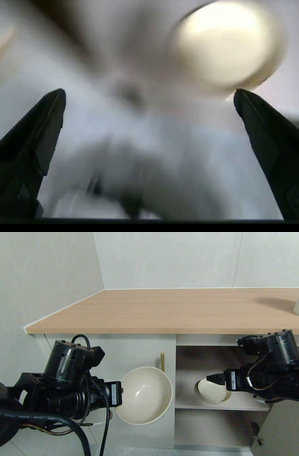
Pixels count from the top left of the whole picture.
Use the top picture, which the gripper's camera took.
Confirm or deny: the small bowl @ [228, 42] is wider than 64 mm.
Yes.

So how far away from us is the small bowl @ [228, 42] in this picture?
Roughly 347 mm.

